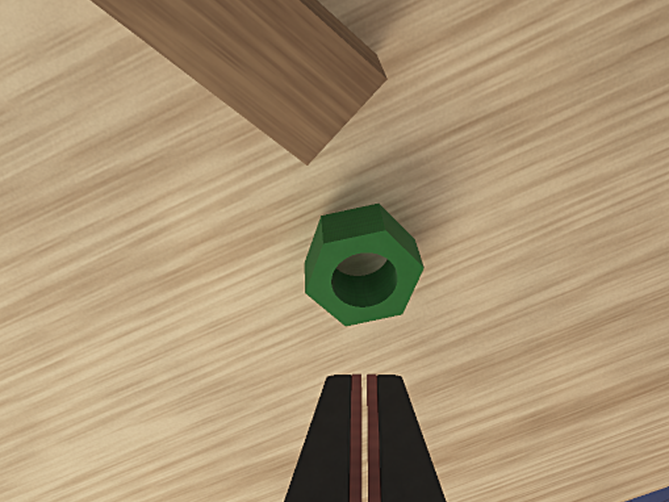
Could you estimate how far the nut at (369, 288) is from the camera?
1: 16 cm
2: 30 cm
1
Please report how much more distance separates the camera from the spot at (429, 231) than from the block at (213, 5).
1: 2 cm
2: 5 cm
3: 9 cm
4: 3 cm
2
What is the distance between the camera and the spot at (342, 62)?
1: 26 cm
2: 17 cm
3: 12 cm
4: 8 cm
3
Looking at this photo, is the spot at (90, 379) or the spot at (93, 146) farther from where the picture was taken?
1: the spot at (90, 379)
2: the spot at (93, 146)
1
From where this photo was taken, how far away is the spot at (490, 111)?
1: 7 cm
2: 14 cm
2
